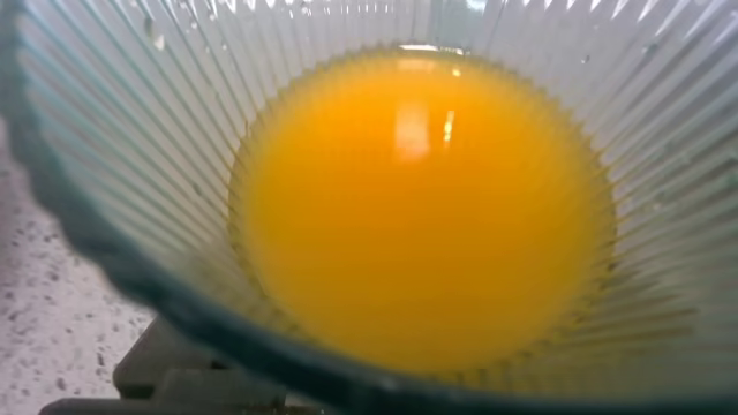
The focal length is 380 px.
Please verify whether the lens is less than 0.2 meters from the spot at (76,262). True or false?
True.

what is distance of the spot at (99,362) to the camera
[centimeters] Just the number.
12.9

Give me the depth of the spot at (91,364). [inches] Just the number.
5.1

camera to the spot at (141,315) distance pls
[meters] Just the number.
0.136

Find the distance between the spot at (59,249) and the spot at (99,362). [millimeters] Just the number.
52

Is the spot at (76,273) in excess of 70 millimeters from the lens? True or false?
True.

